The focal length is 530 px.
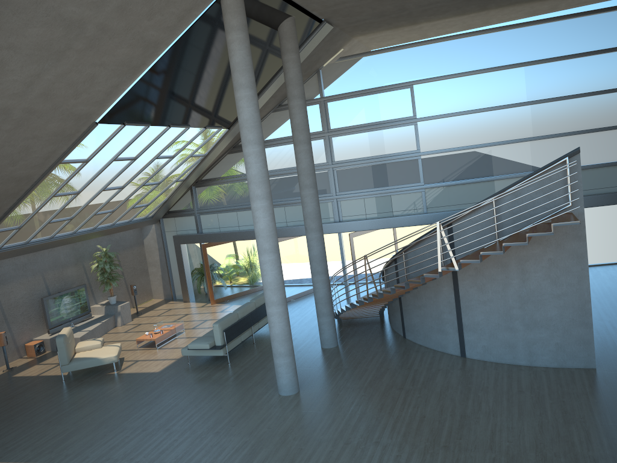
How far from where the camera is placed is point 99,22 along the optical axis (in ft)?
24.5

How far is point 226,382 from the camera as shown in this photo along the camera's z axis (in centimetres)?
1039

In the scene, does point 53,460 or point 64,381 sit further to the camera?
point 64,381

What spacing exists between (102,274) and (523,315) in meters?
12.0

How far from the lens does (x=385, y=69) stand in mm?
14191

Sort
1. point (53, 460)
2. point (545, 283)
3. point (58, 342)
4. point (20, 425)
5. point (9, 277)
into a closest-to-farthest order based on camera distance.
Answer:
point (53, 460) < point (545, 283) < point (20, 425) < point (58, 342) < point (9, 277)

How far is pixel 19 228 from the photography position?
39.2 ft

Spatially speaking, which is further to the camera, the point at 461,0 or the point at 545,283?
the point at 461,0

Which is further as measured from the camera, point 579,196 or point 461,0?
point 461,0

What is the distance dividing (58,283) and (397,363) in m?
10.3

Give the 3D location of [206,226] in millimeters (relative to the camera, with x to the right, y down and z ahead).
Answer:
(-3281, -166, 17268)

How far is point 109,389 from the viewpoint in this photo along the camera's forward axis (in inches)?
427

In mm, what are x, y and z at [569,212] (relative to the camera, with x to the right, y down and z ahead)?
(4191, -305, 8573)

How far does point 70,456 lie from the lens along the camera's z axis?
823 centimetres

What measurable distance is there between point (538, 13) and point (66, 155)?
483 inches

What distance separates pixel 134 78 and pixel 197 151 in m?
5.28

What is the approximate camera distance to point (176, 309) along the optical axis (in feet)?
56.2

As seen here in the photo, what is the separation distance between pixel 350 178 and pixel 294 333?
4658 mm

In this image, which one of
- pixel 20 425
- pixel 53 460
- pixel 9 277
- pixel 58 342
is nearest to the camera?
pixel 53 460

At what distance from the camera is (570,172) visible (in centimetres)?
848

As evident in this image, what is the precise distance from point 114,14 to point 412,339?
8142 mm

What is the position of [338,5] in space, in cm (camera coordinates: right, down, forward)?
(62, -468, 1109)

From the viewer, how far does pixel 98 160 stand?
37.1ft
